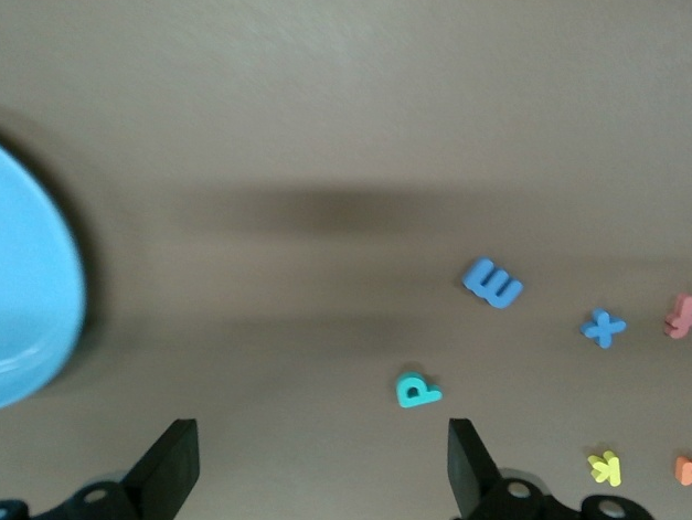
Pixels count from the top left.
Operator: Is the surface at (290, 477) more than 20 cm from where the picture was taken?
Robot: Yes
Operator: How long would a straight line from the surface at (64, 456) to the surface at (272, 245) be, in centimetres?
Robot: 23.1
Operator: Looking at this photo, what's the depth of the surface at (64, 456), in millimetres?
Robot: 320
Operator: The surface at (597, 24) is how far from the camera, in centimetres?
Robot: 25.0
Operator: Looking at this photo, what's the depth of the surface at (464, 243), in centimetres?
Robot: 28.7
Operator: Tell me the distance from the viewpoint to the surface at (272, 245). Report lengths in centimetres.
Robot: 28.0
